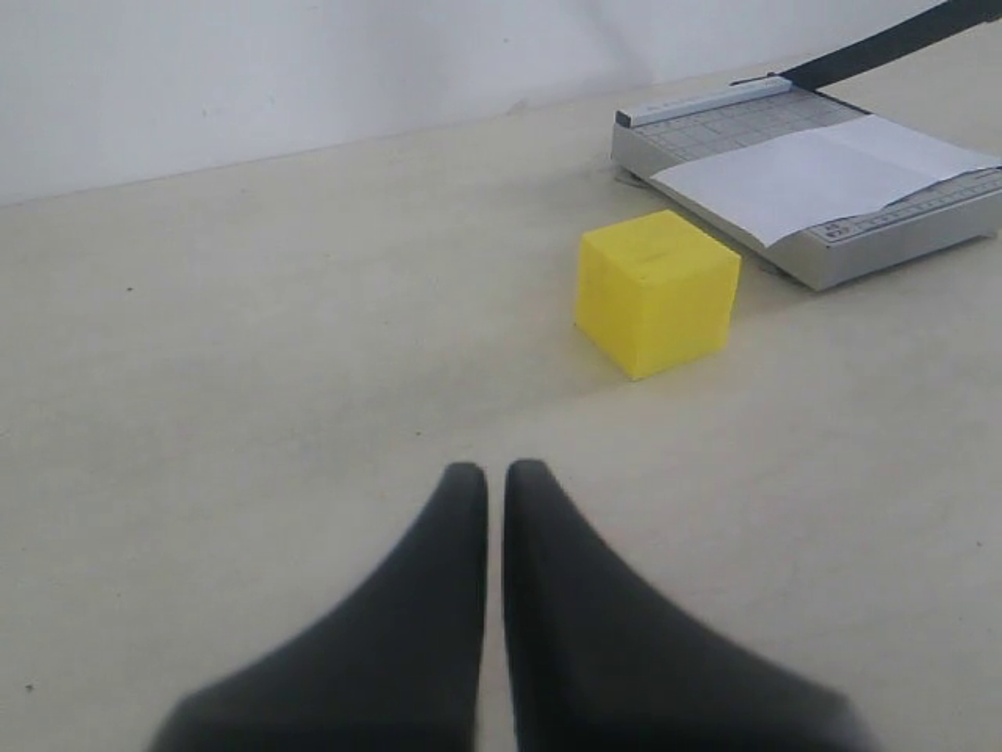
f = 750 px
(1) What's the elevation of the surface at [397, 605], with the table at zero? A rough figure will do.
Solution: 19 centimetres
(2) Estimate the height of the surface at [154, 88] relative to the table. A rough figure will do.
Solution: 7 centimetres
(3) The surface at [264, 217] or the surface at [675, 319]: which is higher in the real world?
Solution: the surface at [675, 319]
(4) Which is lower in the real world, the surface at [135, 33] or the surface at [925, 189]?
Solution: the surface at [925, 189]
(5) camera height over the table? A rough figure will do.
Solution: 26 centimetres
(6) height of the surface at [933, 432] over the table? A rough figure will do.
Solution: 0 centimetres
